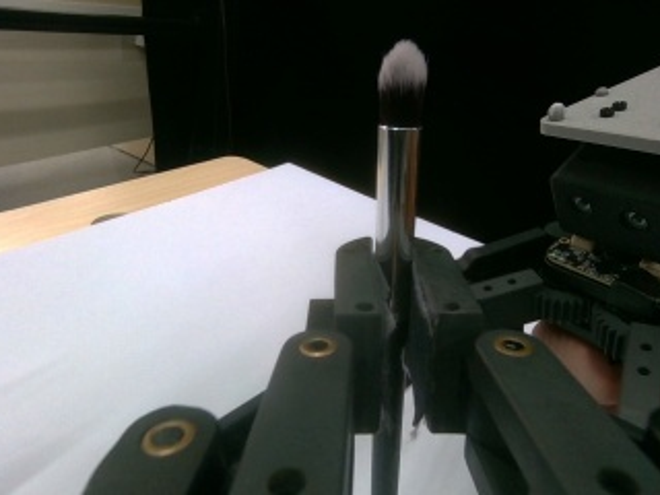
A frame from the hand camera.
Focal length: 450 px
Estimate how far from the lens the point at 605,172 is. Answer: It's about 154 millimeters away.
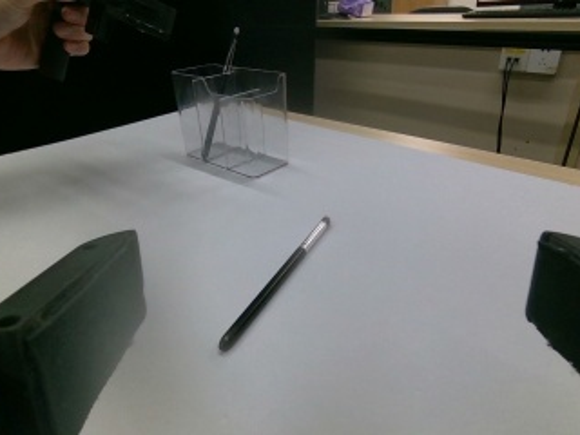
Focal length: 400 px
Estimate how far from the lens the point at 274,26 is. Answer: It's about 1211 millimeters away.
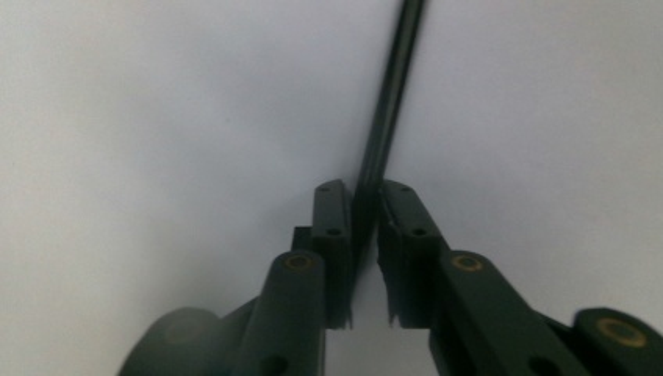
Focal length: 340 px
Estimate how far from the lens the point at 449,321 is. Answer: It's about 60 millimeters away.
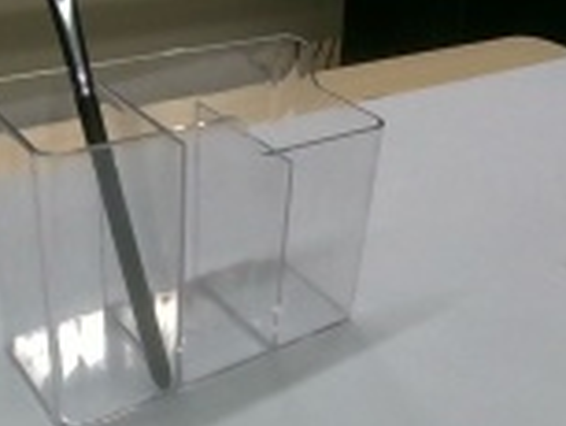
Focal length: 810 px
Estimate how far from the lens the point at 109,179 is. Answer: It's about 221 millimeters away.
